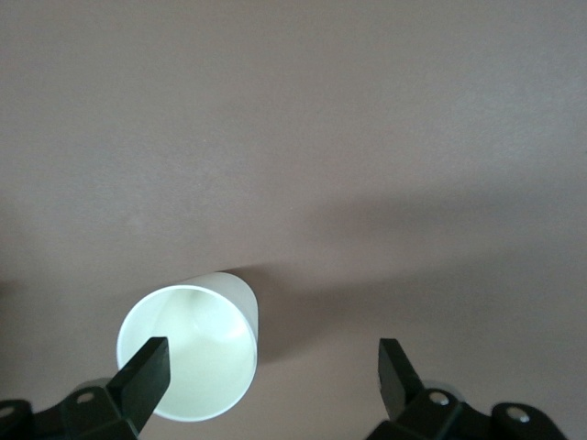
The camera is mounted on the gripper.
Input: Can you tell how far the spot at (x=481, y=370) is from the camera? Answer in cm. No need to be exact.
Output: 27 cm
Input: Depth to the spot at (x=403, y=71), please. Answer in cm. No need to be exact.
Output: 26 cm
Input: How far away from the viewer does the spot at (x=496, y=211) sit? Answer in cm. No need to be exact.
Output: 27 cm
